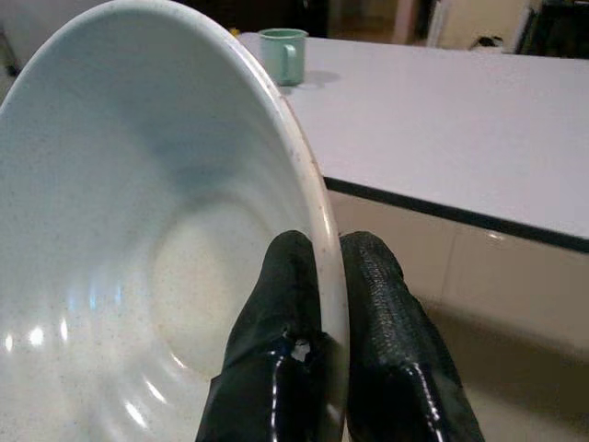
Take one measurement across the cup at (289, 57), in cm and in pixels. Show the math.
Real span ≈ 6.3 cm
Endpoints: (262, 57), (304, 57)
Span in the image = 304 - 262 = 42 px
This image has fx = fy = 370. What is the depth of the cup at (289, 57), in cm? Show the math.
Depth = focal length × real span / span in the image = 370 × 6.3 / 42 = 55.5 cm
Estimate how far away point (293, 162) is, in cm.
7.1
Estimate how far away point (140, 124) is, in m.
0.125
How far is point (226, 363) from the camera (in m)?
0.063
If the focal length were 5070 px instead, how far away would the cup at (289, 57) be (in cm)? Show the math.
Depth = focal length × real span / span in the image = 5070 × 6.3 / 42 = 760.5 cm
